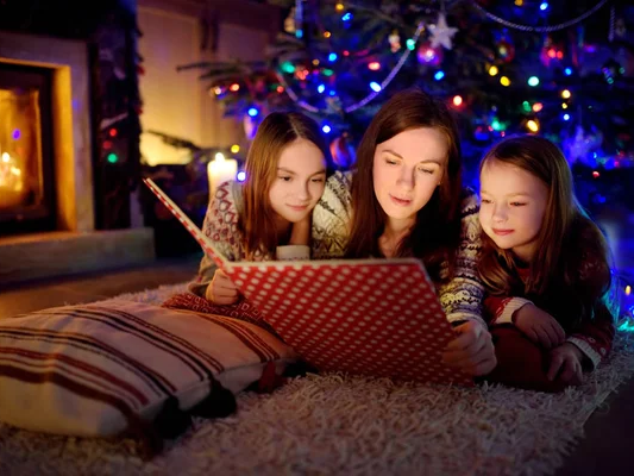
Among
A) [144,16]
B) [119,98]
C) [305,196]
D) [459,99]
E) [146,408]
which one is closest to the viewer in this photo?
[146,408]

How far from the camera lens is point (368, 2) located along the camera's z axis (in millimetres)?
2626

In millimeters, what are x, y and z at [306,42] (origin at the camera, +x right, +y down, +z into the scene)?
(-51, -924, 2755)

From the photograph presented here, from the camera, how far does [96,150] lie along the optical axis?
9.16 feet

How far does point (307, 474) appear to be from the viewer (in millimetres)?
856

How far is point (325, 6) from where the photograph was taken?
2.79 metres

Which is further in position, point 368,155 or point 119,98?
point 119,98

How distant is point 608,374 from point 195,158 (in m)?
2.27

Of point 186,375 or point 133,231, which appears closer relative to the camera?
point 186,375

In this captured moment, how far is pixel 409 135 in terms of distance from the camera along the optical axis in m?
1.33

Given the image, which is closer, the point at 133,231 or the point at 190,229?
the point at 190,229

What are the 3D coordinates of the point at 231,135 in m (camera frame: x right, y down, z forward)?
(-0.62, -0.74, 4.21)

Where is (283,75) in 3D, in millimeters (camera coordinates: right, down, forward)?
(-155, -756, 2715)

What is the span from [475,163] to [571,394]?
4.82 feet

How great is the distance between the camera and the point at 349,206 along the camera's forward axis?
1.49 meters

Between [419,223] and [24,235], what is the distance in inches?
78.1

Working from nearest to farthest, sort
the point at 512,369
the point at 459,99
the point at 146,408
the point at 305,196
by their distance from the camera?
the point at 146,408, the point at 512,369, the point at 305,196, the point at 459,99

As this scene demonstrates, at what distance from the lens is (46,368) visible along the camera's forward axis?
1.01 m

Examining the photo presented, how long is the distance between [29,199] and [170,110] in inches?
54.4

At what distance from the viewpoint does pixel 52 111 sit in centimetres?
271

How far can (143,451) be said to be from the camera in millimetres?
904

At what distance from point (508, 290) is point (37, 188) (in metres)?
2.22

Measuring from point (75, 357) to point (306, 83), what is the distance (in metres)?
1.98
